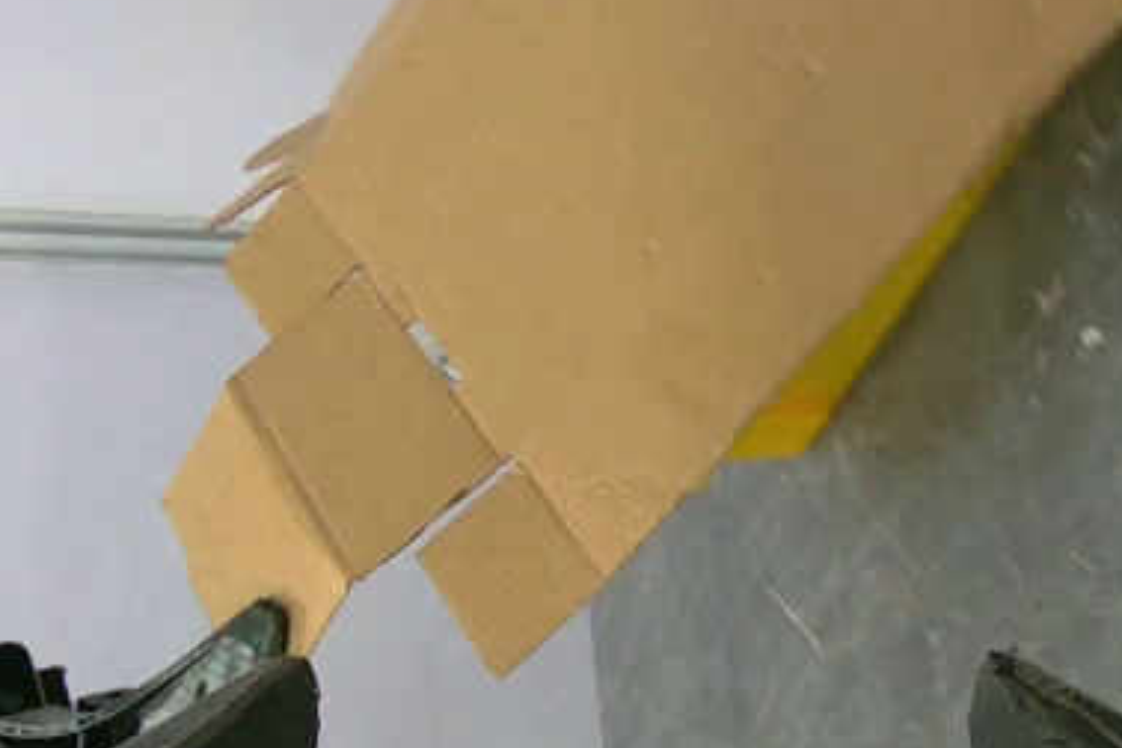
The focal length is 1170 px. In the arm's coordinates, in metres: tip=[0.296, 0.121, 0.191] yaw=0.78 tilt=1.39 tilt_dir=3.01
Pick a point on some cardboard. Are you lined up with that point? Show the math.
Cardboard: at (693, 72)
Where the gripper would land if lowered vertically: right of the image
Offset right in the image ≈ -0.132 m
Offset up in the image ≈ 0.140 m
Image right, in the arm's axes = (cos(yaw), sin(yaw)) = (cos(0.78), sin(0.78)) = (0.711, 0.703)
Image up, in the arm's axes = (-sin(yaw), cos(yaw)) = (-0.703, 0.711)
Move = offset right × image right + offset up × image up = -0.132 × (0.711, 0.703) + 0.140 × (-0.703, 0.711) = (-0.192, 0.007) m
Goal = tip + move = (0.296, 0.121) + (-0.192, 0.007) = (0.104, 0.128) m
Distance to move = √((-0.192)² + 0.007²) = 0.192 m
Lined up (within 0.02 m)? 0.192 ≥ 0.02, so no
